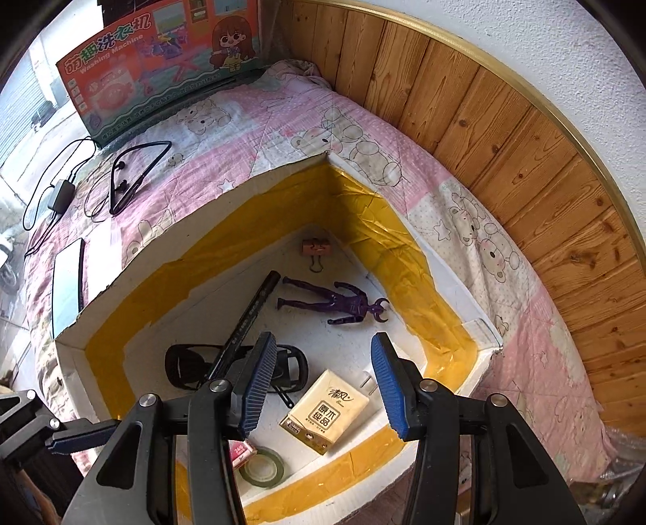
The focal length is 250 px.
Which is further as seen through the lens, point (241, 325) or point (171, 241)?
point (241, 325)

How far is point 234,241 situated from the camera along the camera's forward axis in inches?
8.82

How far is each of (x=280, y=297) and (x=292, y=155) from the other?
22.6 cm

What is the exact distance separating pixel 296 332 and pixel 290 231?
0.113 m

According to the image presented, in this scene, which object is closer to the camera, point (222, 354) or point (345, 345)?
point (222, 354)

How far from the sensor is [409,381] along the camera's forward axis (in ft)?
0.261

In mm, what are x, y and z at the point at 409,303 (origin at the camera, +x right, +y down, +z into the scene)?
(86, 30, 237)

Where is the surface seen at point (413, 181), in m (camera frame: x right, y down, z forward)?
(0.141, -0.143, 0.349)

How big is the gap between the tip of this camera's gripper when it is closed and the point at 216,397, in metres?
0.070

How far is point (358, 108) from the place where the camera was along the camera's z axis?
0.394 metres

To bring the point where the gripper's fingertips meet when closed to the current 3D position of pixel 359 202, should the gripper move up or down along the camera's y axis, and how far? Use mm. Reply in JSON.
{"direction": "up", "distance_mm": 99}

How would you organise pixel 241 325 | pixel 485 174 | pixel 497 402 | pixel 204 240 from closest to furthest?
pixel 497 402 → pixel 204 240 → pixel 241 325 → pixel 485 174

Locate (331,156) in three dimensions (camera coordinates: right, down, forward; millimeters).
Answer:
(8, -101, 198)

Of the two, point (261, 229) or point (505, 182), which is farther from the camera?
point (505, 182)

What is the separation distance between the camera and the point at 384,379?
0.094 m

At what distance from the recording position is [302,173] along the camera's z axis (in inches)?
8.11

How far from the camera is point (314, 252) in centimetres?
28.4

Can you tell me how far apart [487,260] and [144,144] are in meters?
0.644

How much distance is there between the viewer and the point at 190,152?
1.109ft

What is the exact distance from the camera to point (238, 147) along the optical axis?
13.71 inches

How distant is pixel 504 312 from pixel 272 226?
13.29 inches

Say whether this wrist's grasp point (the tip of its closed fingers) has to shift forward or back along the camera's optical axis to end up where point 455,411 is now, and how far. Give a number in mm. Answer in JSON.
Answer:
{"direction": "back", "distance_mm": 69}

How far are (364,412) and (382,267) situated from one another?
0.501 feet

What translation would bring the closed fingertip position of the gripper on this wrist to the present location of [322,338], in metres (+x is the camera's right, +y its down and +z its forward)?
(-0.001, 0.031, 0.128)

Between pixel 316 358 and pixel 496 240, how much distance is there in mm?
337

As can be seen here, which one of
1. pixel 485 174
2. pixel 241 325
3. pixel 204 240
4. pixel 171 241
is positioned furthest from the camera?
pixel 485 174

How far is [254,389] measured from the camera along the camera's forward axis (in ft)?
0.263
